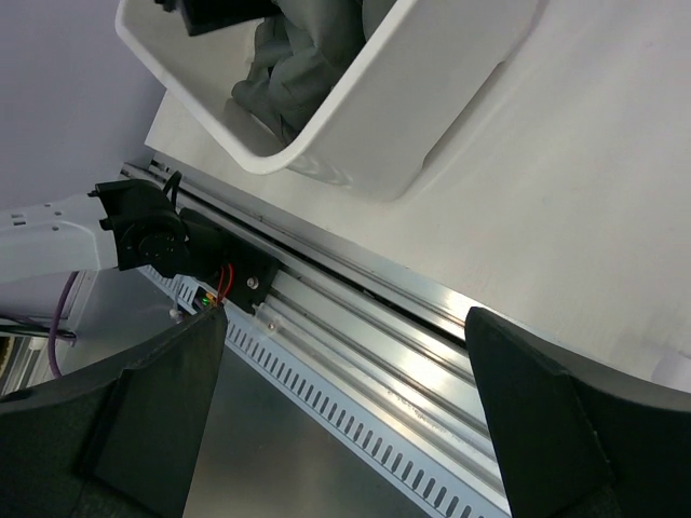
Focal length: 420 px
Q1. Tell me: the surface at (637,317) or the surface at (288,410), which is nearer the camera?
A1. The surface at (637,317)

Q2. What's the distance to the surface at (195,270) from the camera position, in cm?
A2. 48.5 cm

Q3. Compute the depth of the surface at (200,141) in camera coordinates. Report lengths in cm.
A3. 60.6 cm

